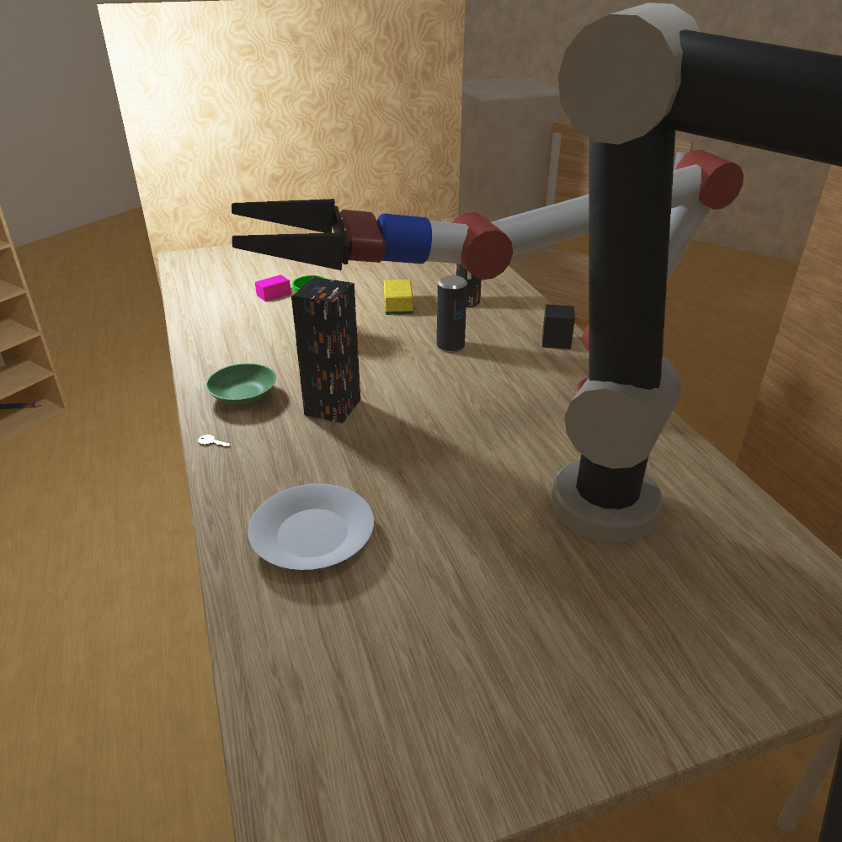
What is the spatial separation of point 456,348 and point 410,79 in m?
0.78

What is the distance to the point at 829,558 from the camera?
914 mm

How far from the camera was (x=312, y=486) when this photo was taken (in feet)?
3.28

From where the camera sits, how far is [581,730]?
0.72 meters

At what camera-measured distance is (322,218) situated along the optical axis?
35.92 inches

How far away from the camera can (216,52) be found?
61.16 inches

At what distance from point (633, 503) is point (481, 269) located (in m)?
0.36

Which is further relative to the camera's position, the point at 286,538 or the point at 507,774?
the point at 286,538

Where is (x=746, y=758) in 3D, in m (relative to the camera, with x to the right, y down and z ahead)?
(0.324, 0.336, 0.720)

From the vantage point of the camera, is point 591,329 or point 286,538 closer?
point 591,329

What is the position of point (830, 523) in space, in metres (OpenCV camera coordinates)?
(0.921, 0.230, 1.623)

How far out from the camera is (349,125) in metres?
1.73

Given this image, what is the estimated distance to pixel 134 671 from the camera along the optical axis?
158.0 centimetres

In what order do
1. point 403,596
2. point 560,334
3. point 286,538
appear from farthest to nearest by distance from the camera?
1. point 560,334
2. point 286,538
3. point 403,596

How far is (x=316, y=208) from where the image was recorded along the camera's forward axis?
90.3cm

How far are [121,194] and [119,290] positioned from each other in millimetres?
1102

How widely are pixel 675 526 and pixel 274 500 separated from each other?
21.22 inches
